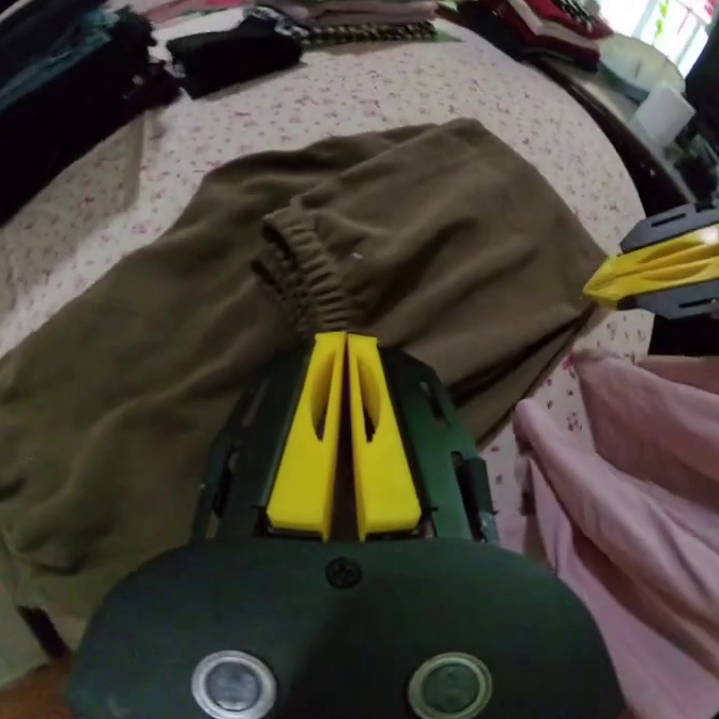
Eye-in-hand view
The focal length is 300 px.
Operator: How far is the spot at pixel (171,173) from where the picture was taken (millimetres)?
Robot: 350
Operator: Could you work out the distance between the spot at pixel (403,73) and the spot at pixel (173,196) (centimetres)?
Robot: 55.7
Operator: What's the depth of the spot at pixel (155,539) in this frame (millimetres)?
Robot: 210
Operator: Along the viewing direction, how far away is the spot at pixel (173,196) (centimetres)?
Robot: 33.9
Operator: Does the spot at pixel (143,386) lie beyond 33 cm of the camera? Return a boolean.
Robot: False
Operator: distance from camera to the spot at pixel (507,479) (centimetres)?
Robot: 28.0
